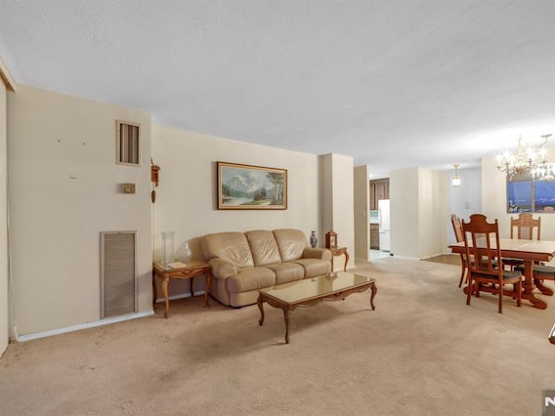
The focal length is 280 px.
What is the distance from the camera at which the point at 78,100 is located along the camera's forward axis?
307 centimetres

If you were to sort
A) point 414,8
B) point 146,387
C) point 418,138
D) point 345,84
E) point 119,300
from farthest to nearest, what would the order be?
point 418,138
point 119,300
point 345,84
point 146,387
point 414,8

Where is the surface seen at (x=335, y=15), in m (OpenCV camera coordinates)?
(0.37, -1.20, 1.71)

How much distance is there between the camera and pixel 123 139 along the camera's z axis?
3.32m

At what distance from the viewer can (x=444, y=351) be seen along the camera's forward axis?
235cm

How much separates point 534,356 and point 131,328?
379 cm

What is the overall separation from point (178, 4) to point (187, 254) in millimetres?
2921

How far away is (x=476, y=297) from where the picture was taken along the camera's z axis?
376 cm

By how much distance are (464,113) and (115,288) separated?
15.2 ft

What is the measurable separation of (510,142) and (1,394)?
6790mm

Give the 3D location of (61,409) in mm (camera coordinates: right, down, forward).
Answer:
(-1366, 1279, 1828)

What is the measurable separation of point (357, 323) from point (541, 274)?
8.82 feet

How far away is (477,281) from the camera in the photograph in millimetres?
3604

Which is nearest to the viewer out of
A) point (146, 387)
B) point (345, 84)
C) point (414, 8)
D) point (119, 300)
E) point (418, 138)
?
point (414, 8)

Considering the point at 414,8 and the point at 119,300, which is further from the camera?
the point at 119,300

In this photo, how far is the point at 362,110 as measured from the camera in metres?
3.30

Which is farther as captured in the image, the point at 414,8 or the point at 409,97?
the point at 409,97

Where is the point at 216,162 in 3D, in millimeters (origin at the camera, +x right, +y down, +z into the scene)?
(-963, -729, 4482)

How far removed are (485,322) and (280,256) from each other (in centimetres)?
286

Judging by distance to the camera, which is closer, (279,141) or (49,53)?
(49,53)

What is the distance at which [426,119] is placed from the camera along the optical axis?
3536mm

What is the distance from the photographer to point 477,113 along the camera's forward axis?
3.28m

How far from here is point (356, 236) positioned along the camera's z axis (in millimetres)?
7132
